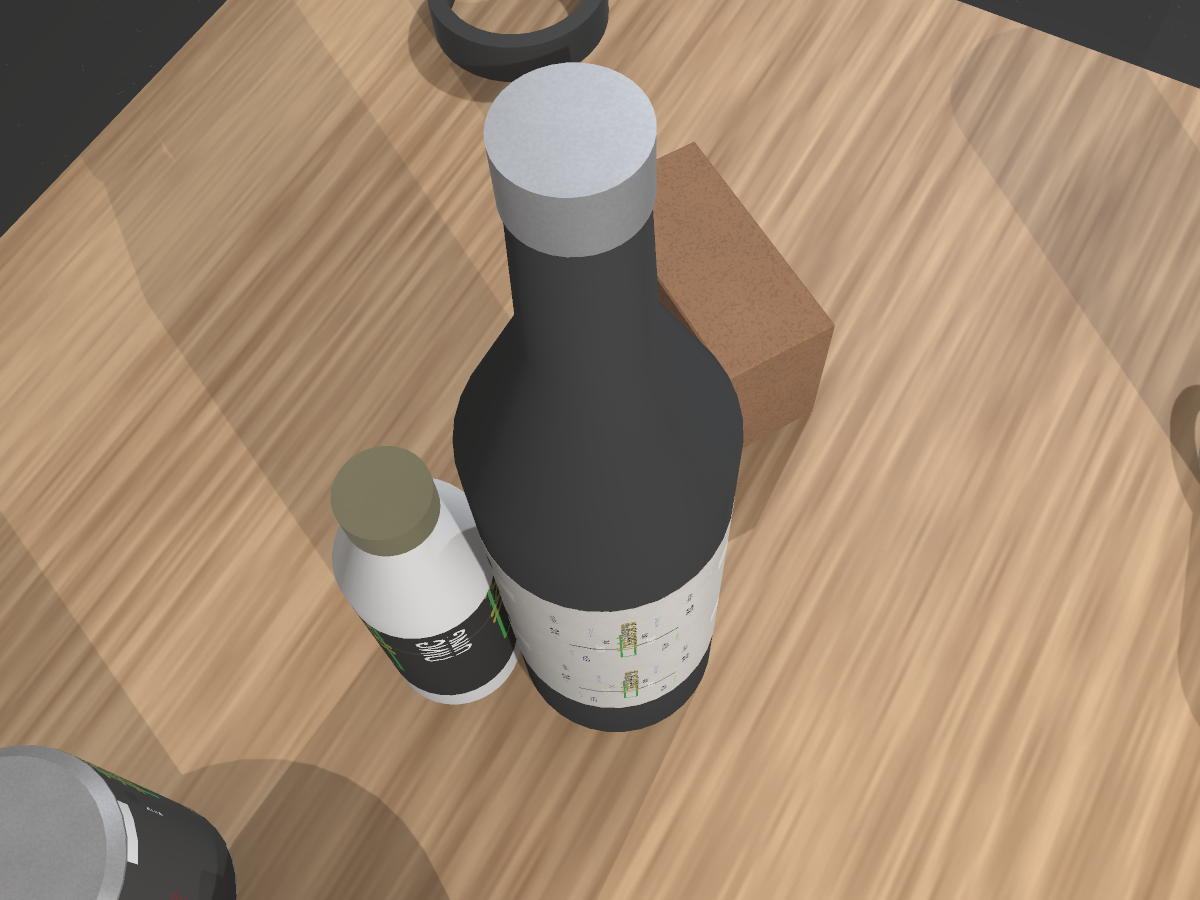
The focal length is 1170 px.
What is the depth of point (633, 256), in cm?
22.0
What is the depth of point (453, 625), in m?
0.383
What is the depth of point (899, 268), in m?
0.545
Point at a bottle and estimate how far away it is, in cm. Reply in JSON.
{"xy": [596, 414], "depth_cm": 25.8}
